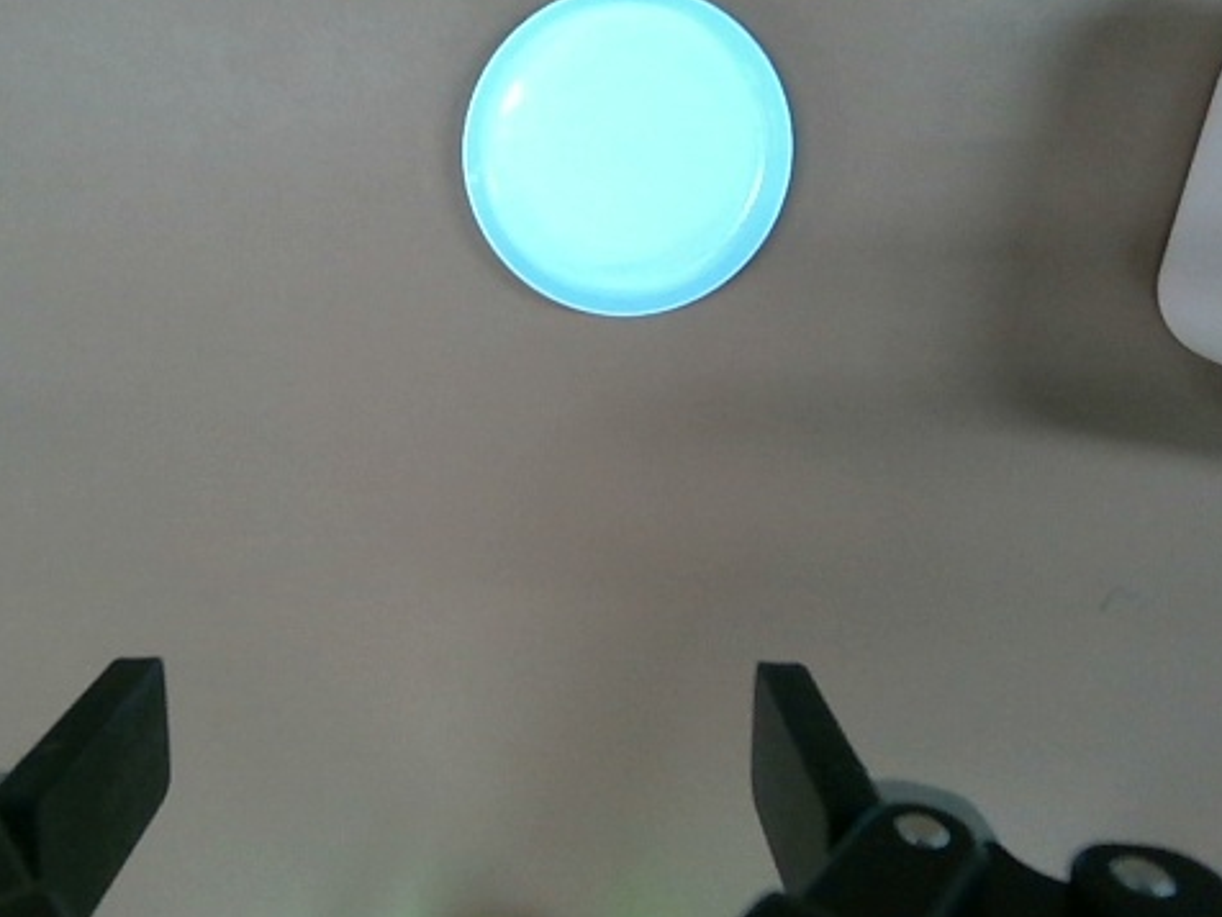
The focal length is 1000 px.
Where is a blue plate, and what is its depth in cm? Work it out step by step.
Pixel: (630, 119)
Edge pixels: (463, 150), (791, 150)
Size in the image = 791 - 463 = 328 px
True size ≈ 18.7 cm
Distance from the camera = focal length * true size / size in the image = 1000 * 18.7 / 328 = 57.0 cm
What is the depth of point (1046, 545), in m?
0.61
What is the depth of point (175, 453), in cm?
63.8
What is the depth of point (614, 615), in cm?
64.1
